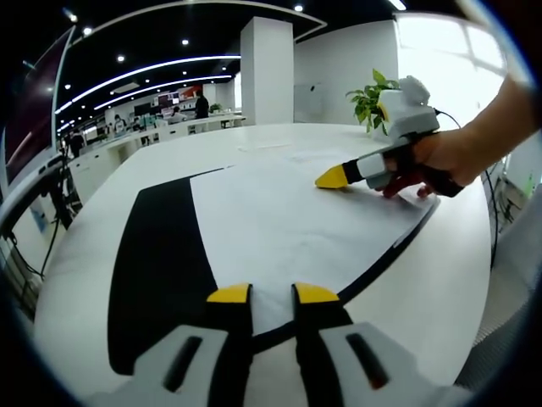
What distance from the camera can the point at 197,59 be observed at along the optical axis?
131.65 inches

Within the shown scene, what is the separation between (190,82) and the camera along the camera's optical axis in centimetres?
494.7

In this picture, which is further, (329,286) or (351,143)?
(351,143)

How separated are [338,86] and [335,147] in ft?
9.510

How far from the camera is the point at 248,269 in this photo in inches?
5.38

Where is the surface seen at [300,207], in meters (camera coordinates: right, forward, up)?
(0.032, 0.207, -0.004)

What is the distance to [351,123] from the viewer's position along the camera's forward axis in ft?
8.308

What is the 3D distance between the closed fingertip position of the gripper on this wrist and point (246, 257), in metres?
0.043

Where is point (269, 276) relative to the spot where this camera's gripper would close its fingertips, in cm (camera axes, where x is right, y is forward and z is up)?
(-0.6, 1.4, 0.2)

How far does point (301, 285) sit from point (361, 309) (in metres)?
0.051

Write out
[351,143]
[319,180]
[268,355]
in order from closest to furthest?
[268,355] < [319,180] < [351,143]

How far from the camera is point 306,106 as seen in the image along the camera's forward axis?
10.324 feet

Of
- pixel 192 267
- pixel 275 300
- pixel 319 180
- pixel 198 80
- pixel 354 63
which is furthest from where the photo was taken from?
pixel 198 80

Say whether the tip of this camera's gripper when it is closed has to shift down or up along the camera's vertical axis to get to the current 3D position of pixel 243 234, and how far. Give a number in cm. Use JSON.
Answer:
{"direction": "up", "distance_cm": 2.8}

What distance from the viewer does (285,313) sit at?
103mm

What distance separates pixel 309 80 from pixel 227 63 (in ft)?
12.120

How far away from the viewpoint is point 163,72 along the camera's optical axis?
382.6cm

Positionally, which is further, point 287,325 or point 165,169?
point 165,169

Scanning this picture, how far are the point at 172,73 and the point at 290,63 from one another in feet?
15.287

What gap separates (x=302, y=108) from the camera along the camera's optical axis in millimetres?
3255

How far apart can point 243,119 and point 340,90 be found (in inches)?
70.21

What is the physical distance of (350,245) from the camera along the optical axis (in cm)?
15.0

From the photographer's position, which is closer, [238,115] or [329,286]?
[329,286]

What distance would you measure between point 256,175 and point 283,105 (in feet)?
9.567

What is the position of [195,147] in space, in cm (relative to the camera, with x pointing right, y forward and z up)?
(-27.1, 55.8, 19.3)

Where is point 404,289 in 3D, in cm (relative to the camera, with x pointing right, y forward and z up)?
(11.1, 10.6, -7.3)

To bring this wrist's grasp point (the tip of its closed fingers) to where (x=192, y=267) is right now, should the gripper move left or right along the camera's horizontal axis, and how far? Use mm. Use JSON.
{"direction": "left", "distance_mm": 74}
